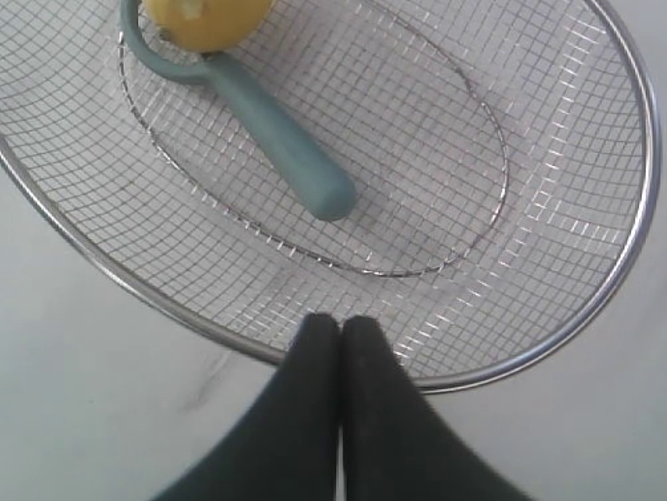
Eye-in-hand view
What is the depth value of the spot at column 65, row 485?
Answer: 32.5 cm
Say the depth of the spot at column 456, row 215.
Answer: 30.4 cm
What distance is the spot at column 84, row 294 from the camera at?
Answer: 32.8 cm
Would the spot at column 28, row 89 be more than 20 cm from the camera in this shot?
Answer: yes
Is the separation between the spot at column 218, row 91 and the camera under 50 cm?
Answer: yes
